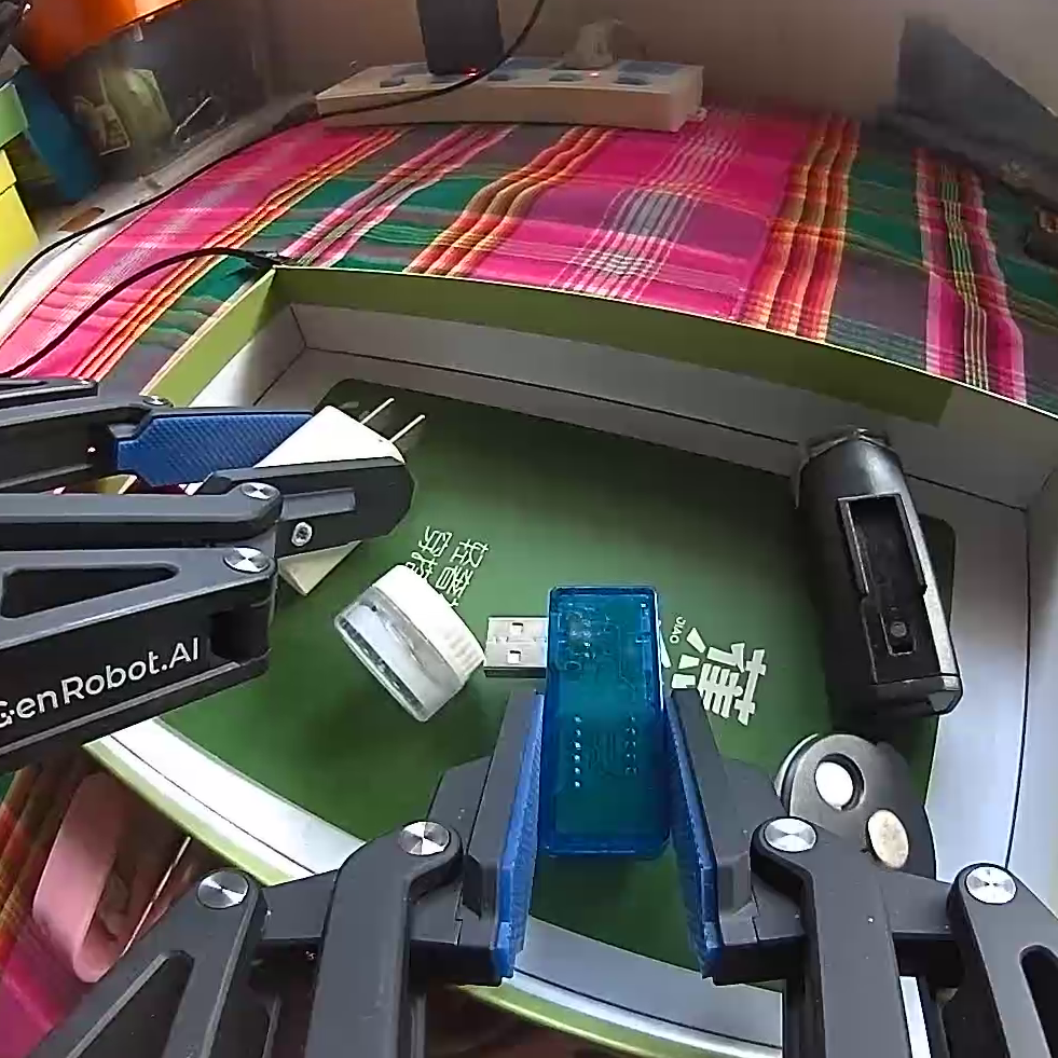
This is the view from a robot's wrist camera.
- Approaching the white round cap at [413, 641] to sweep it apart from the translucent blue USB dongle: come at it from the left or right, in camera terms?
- Right
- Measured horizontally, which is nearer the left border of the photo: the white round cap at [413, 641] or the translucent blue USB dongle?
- The white round cap
